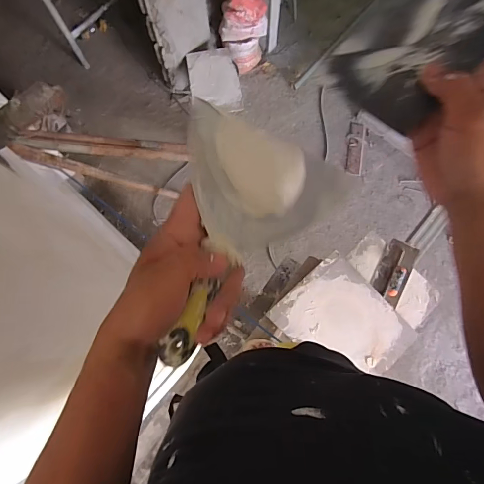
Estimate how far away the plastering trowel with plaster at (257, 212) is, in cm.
30.1
